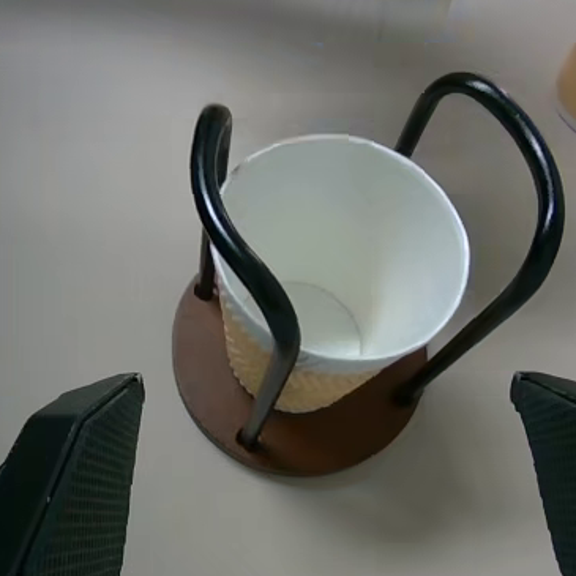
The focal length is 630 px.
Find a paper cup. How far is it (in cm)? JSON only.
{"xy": [362, 240], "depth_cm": 22.7}
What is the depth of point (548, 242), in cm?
16.3
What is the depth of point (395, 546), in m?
0.245
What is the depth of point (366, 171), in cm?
20.0
